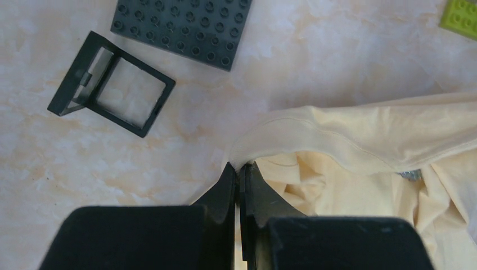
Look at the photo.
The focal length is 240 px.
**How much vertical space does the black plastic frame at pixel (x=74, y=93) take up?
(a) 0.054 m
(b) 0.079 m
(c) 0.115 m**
(b)

